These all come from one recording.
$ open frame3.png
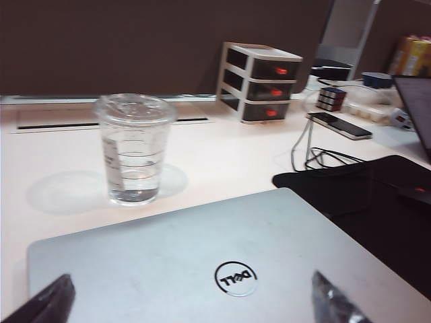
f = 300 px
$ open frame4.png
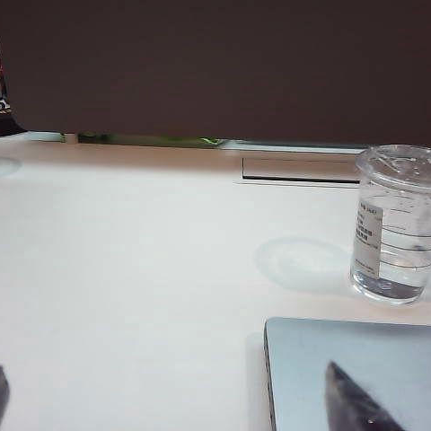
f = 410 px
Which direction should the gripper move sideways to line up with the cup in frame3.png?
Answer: left
